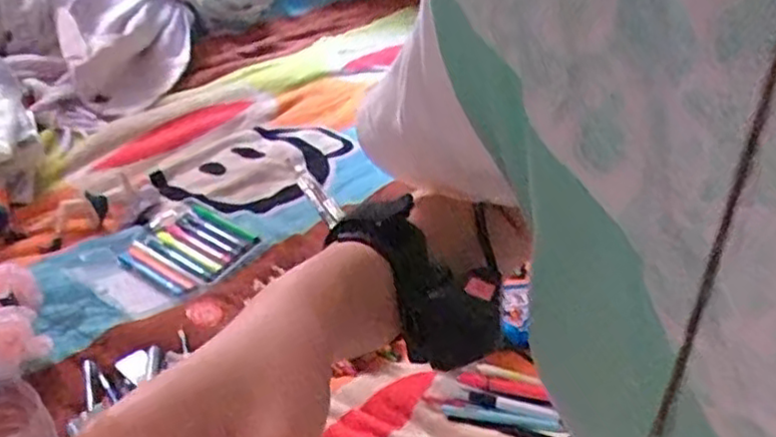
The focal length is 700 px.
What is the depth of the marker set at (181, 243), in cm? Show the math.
Endpoints: (219, 215), (158, 288)
Physical size ≈ 12.8 cm
Size in pixels = √((219 − 158)² + (288 − 215)²) = 95 px
Depth = focal length × physical size ÷ size in pixels = 700 × 12.8 ÷ 95 = 94.3 cm
